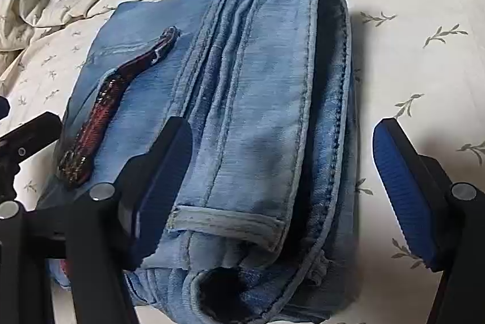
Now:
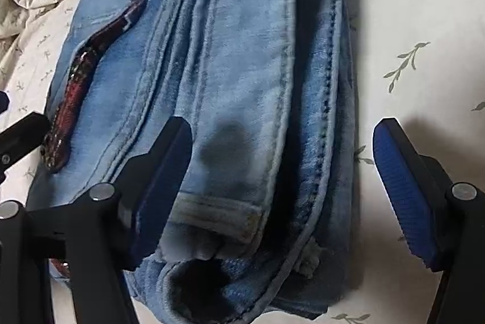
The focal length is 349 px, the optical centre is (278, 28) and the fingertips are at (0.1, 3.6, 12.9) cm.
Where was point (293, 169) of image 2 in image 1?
[307, 194]
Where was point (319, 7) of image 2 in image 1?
[332, 59]
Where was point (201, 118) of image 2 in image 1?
[226, 147]
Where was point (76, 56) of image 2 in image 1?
[104, 82]
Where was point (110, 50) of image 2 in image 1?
[138, 80]
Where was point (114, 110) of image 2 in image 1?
[141, 135]
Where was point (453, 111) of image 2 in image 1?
[440, 151]
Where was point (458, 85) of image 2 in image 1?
[446, 131]
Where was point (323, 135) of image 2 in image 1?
[332, 166]
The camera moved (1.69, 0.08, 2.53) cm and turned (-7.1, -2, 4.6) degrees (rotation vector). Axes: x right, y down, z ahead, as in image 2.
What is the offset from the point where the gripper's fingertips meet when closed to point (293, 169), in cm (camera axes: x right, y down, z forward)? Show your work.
In image 1: (307, 194)
Lens distortion: large, but it mostly cancels out here
With the camera's turn undone = (307, 194) rotated by (7.1, 2, -4.6) degrees = (329, 141)
Parallax in x = 329 - 293 = 36 px
Pixels from centre = 329 - 278 = 51 px
Depth = (focal length * move right - pixels from centre * move ahead) / parallax = (349 * 1.69 - 51 * 2.53) / 36 = (589.81 - 129.03) / 36 = 460.78 / 36 = 12.8 cm
Right of the camera: about 0.6 cm
Down from the camera: about 5.5 cm
From the fingertips = (right, down, depth) - fingertips = (0.6, 5.5, 12.8) - (0.1, 3.6, 12.9) = (0.5, 1.9, -0.1) cm
Between the fingers? maybe
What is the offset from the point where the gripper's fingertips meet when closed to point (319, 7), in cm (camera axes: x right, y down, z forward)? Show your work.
In image 1: (332, 59)
Lens distortion: small
With the camera's turn undone = (332, 59) rotated by (7.1, 2, -4.6) degrees = (345, 11)
Parallax in x = 345 - 319 = 26 px
Pixels from centre = 345 - 278 = 67 px
Depth = (focal length * move right - pixels from centre * move ahead) / parallax = (349 * 1.69 - 67 * 2.53) / 26 = (589.81 - 169.51) / 26 = 420.3 / 26 = 16.2 cm
Right of the camera = (x - centre x) * depth / focal length = (319 - 278) * 16.2 / 349 = 1.9 cm
Down from the camera = (y - centre y) * depth / focal length = (7 - 28) * 16.2 / 349 = -1.0 cm
From the fingertips = (right, down, depth) - fingertips = (1.9, -1.0, 16.2) - (0.1, 3.6, 12.9) = (1.8, -4.6, 3.3) cm
Between the fingers? no
